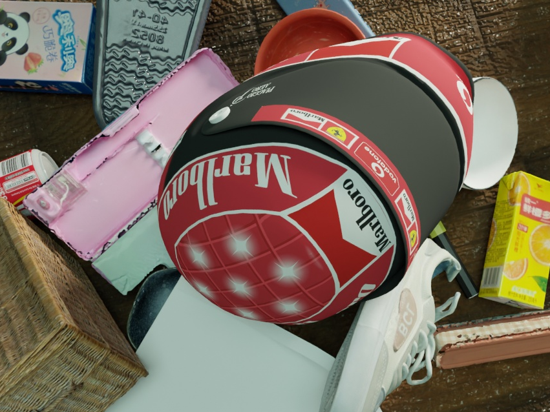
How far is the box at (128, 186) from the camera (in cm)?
59.4
